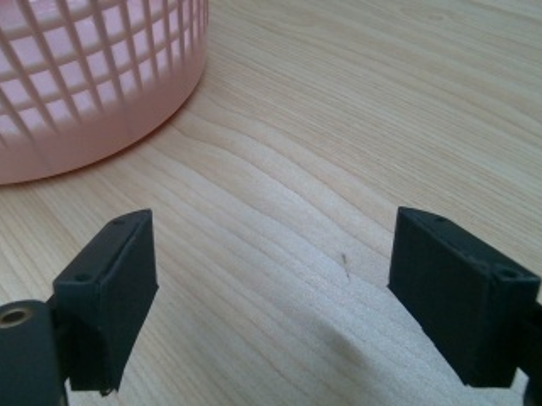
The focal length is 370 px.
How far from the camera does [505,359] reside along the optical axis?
0.071 m

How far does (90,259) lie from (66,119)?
92mm

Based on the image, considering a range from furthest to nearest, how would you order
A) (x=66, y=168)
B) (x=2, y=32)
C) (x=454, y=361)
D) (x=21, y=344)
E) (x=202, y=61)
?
(x=202, y=61)
(x=66, y=168)
(x=2, y=32)
(x=454, y=361)
(x=21, y=344)

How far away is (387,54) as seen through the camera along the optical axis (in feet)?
0.747

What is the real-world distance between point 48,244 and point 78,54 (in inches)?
2.92

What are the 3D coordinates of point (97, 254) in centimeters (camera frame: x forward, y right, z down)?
(7.1, -3.5, 1.0)

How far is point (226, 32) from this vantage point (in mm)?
238

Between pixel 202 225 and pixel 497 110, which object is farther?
pixel 497 110

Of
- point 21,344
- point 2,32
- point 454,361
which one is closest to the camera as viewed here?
point 21,344

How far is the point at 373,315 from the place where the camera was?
0.131 meters

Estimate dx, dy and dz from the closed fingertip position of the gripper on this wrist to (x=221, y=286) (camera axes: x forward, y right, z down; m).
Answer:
(0.021, -0.018, 0.024)

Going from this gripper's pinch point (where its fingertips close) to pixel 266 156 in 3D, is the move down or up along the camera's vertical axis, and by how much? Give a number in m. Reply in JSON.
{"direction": "up", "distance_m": 0.028}

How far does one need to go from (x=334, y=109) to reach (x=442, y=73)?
0.072 meters

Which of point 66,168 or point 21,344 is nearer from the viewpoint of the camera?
point 21,344

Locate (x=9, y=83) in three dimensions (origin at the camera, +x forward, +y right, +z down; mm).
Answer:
(115, -87, -40)

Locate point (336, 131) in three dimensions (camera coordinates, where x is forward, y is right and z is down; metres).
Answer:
(0.186, 0.032, -0.036)

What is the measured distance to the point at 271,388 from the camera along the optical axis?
115 mm

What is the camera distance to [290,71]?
214 millimetres

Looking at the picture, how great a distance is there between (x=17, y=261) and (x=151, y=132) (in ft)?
0.273

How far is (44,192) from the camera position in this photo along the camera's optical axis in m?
0.155

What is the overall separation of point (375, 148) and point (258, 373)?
0.377 ft

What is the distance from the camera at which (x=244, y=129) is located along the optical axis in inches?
7.23

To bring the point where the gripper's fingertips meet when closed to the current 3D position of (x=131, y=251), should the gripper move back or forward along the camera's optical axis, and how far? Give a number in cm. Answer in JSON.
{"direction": "back", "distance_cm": 3.6}

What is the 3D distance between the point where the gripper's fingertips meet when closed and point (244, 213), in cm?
4.2

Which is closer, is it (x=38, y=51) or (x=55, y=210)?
(x=38, y=51)

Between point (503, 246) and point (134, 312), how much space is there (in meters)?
0.140

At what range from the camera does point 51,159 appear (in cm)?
14.8
